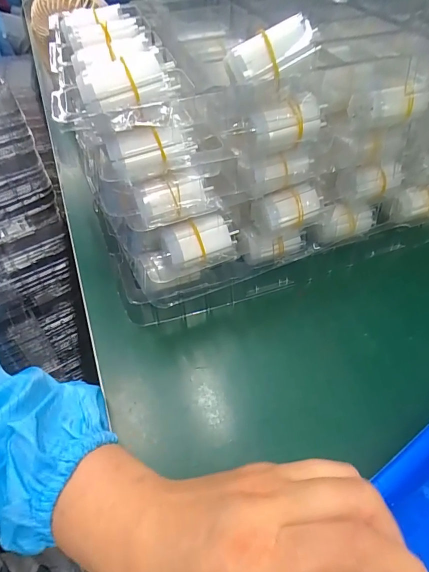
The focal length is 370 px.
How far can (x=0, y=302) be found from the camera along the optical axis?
2.006 feet

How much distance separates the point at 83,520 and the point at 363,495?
0.449ft

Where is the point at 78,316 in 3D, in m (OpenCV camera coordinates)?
(-0.272, 0.060, 0.734)

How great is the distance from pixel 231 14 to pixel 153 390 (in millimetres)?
451

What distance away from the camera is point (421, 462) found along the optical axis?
0.231m

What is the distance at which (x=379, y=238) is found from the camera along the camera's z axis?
38.9cm

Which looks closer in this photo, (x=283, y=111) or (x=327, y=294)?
(x=283, y=111)

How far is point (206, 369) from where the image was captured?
16.44 inches

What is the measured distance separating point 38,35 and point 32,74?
105.1 centimetres

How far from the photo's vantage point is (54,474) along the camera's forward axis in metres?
0.203

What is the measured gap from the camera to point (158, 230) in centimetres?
30.2

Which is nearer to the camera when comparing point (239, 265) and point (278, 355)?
point (239, 265)

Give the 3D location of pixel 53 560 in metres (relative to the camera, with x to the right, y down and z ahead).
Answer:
(-0.135, 0.229, 0.307)

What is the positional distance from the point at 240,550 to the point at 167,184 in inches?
9.22

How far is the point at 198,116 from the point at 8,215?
37.7 centimetres

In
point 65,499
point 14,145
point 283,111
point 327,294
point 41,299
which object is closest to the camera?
point 65,499

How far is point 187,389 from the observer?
43.7cm

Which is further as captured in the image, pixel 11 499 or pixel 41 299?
pixel 41 299

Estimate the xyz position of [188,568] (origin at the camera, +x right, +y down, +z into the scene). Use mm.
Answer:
(-10, 114, 148)

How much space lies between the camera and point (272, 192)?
0.327m

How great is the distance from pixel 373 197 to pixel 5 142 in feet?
1.470

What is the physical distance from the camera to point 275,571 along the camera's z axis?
13.9 centimetres

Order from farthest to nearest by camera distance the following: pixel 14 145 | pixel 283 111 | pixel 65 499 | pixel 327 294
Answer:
pixel 14 145 → pixel 327 294 → pixel 283 111 → pixel 65 499
